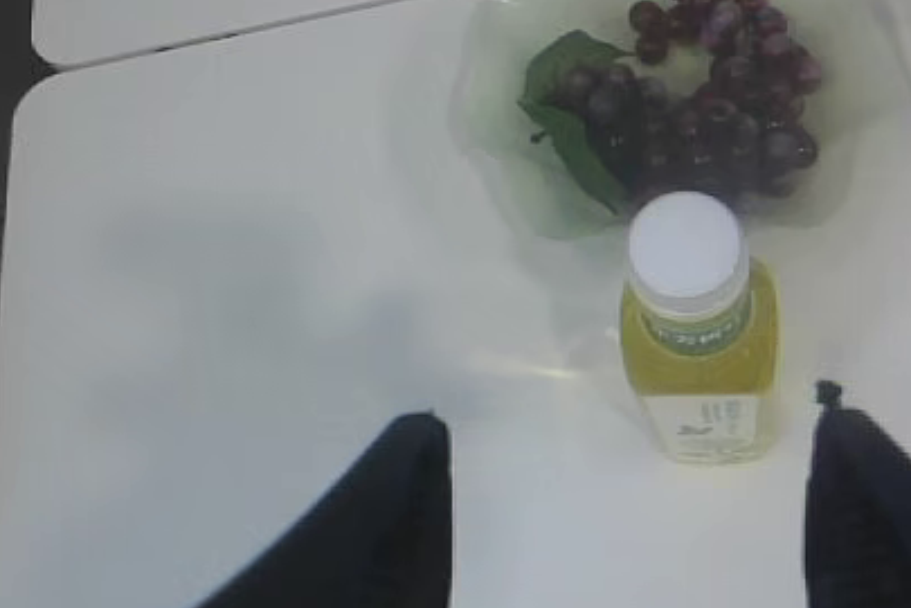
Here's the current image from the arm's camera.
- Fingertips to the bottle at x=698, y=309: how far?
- That's about 9.5 in.
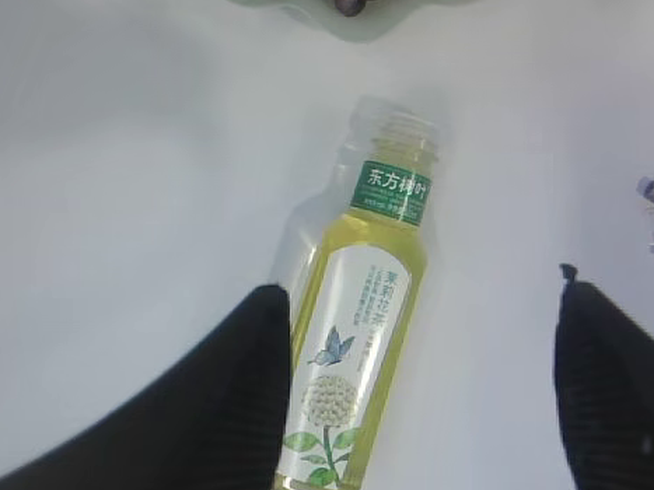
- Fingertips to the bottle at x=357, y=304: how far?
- That's about 9.3 in.
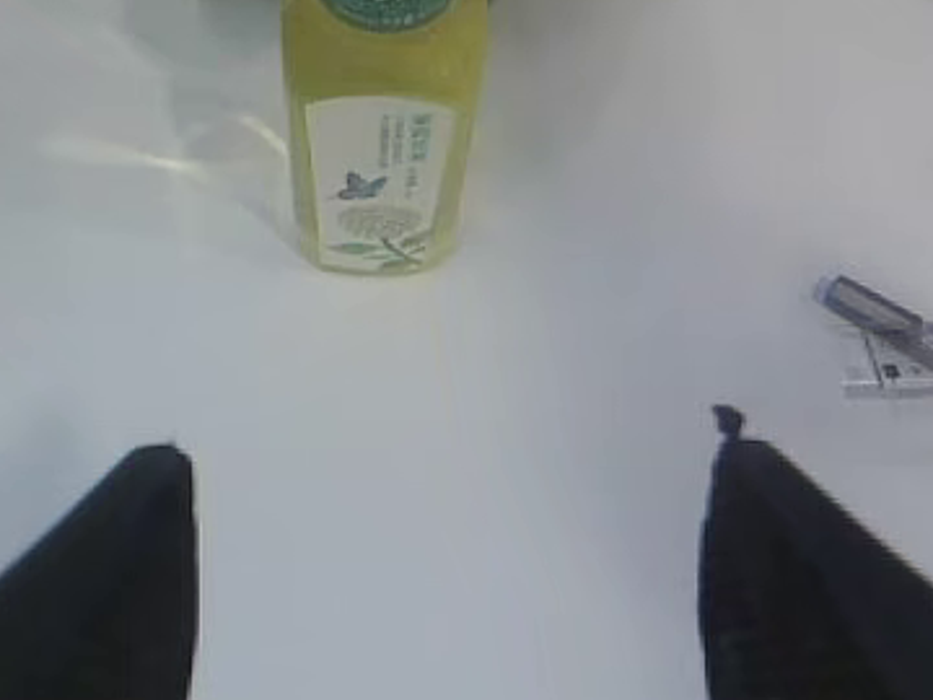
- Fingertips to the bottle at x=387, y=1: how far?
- That's about 9.1 in.
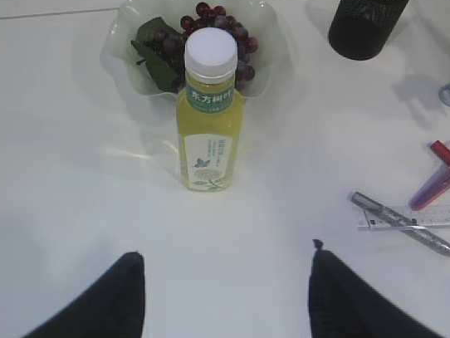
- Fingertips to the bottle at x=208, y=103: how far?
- That's about 9.1 in.
